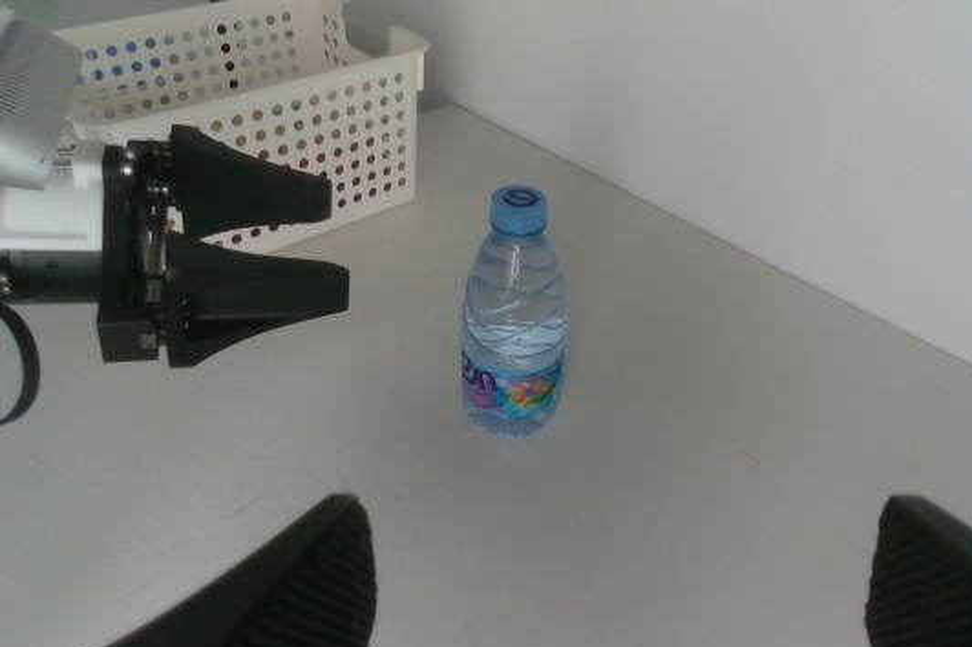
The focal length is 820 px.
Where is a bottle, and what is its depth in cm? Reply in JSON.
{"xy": [516, 320], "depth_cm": 46.2}
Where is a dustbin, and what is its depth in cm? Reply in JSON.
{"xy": [274, 110], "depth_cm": 58.6}
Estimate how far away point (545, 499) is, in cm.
48.9
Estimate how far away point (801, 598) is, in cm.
44.9
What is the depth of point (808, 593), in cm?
45.2
